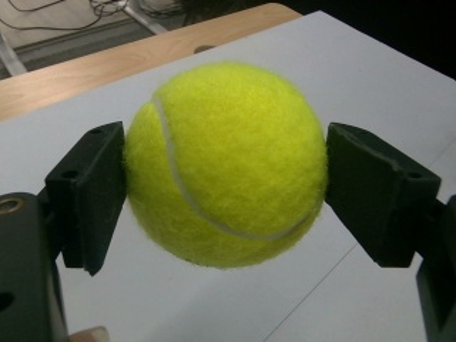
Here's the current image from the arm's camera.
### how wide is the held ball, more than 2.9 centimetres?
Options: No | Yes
Yes

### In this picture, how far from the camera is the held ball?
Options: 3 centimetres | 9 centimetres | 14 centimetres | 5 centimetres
9 centimetres

